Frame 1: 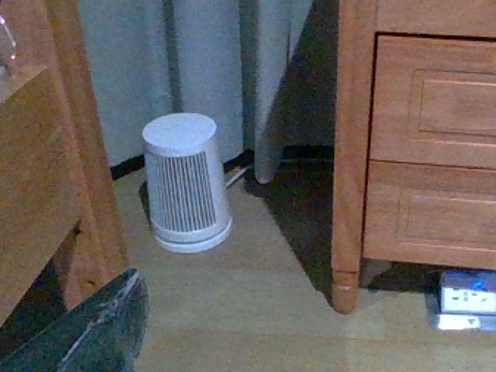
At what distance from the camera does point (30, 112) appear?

511mm

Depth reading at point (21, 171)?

497mm

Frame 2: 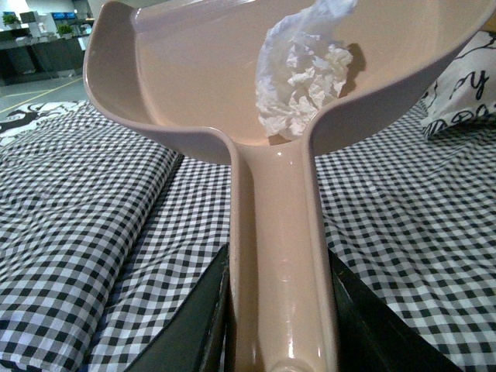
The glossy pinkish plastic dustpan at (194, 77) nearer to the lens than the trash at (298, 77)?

No

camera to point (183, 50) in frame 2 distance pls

225mm

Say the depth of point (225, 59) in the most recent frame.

211mm

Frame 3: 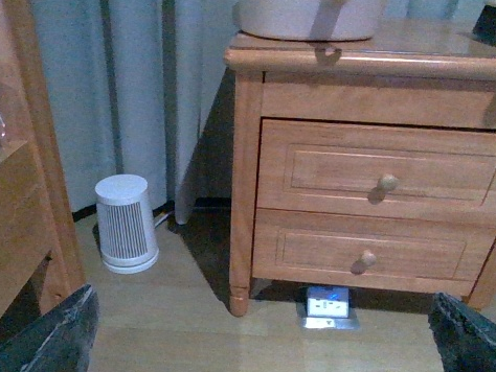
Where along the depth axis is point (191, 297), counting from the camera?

834mm

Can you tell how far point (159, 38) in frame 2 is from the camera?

234mm

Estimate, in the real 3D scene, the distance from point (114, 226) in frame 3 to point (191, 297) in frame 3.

217mm

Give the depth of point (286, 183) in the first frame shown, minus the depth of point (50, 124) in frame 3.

506mm

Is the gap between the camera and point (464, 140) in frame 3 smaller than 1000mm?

Yes

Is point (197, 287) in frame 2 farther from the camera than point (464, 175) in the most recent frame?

No

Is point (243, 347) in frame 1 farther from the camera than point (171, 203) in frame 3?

No

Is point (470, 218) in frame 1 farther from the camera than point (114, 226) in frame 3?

No

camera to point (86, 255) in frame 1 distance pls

636mm

